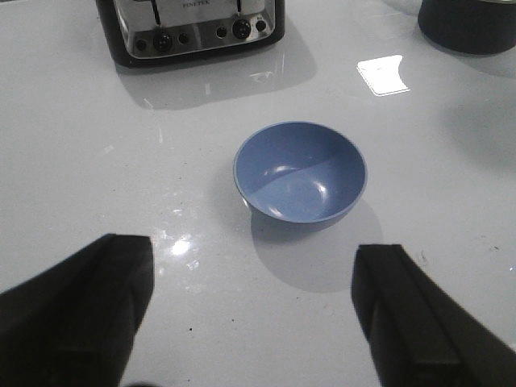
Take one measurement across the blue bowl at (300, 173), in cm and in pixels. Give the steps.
Real span: about 13.1 cm
Edge pixels: (234, 171), (366, 174)
Apparent span = sqrt((366 - 234)^2 + (174 - 171)^2) = 132 px
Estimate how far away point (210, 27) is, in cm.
56.6
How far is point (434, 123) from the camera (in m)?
0.51
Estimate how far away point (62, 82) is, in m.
0.58
